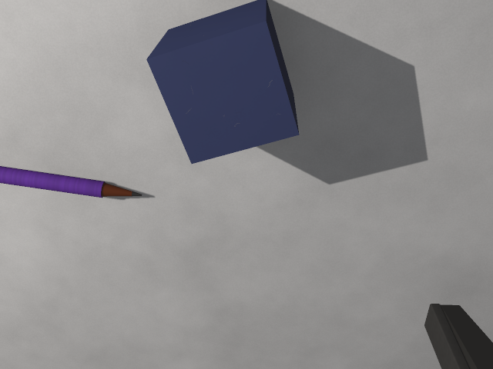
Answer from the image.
In this wrist-cam shot, is point 260,292 on the left or the right side of the fingers? Tell me briefly.
From what I can see, right.
Operator question: is the pen to the gripper's left in this view? Yes or no?
yes
I'm aiming for point 342,299: left or right from here? Tell me briefly.
From what I can see, right.
Which of point 461,293 and the cube is closer to the fingertips of the robot arm? Tell me briefly.
I'd say the cube.
